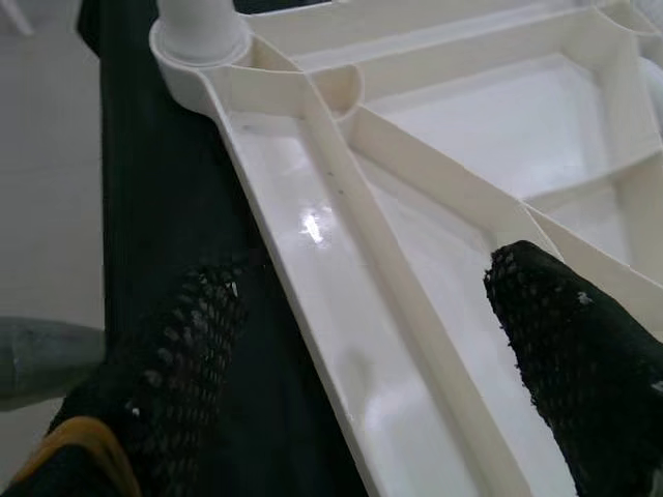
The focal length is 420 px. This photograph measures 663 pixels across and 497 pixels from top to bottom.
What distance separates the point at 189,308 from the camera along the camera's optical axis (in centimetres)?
7.3

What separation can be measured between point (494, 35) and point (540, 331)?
233 millimetres

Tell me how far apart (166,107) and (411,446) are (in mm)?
204

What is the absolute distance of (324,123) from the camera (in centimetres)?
21.1

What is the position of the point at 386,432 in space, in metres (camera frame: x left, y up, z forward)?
(-0.021, -0.071, 0.159)

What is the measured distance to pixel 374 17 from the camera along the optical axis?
0.830 ft

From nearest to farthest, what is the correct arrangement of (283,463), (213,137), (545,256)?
(545,256), (283,463), (213,137)

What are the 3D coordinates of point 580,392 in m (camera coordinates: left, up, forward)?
(-0.040, -0.024, 0.067)

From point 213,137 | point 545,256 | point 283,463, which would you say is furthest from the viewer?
point 213,137

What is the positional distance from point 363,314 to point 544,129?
0.162 meters

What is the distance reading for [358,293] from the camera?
0.606 ft

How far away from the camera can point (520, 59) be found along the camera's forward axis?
26.9 cm

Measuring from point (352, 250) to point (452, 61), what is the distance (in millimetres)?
139

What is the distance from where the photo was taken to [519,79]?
264 millimetres

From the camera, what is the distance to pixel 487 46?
0.835 ft

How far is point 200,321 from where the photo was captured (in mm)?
74

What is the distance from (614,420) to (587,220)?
7.64 inches

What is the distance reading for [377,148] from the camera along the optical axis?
22.1 centimetres

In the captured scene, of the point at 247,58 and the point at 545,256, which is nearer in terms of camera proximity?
the point at 545,256

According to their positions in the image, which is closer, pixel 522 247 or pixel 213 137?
pixel 522 247

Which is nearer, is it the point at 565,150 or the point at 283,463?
the point at 283,463

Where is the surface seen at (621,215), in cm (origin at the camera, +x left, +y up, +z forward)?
(-15.7, 1.6, 22.8)

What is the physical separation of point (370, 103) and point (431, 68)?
0.043 meters
